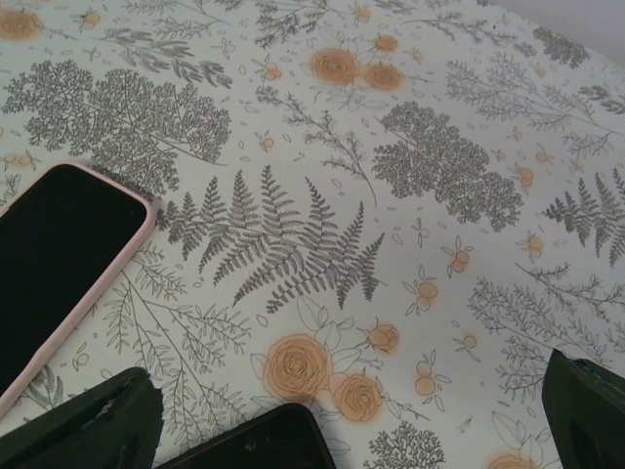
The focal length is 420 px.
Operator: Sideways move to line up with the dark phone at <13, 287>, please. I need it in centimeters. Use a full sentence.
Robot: The horizontal offset in the image from the tool tip to the dark phone at <13, 287> is 19.5 cm to the left.
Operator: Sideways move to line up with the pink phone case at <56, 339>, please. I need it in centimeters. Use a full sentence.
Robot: The horizontal offset in the image from the tool tip to the pink phone case at <56, 339> is 16.8 cm to the left.
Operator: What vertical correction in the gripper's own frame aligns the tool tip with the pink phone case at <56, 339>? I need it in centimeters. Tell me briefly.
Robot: It's 7.7 cm down.
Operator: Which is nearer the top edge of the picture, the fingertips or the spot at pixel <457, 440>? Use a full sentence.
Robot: The fingertips are nearer the top of the picture than the spot at pixel <457, 440>.
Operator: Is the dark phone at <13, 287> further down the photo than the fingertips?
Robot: No.
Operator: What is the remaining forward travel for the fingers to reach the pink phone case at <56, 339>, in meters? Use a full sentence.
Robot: Measured along the approach axis, the fingertips are short of the pink phone case at <56, 339> by 0.106 m.
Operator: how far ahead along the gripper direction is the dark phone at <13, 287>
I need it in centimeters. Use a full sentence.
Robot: The dark phone at <13, 287> lies ahead of the gripper tips, along the gripper axis, by 12.1 cm.
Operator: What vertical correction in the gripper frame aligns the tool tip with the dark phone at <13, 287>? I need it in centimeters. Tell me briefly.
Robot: Go 5.3 cm down.
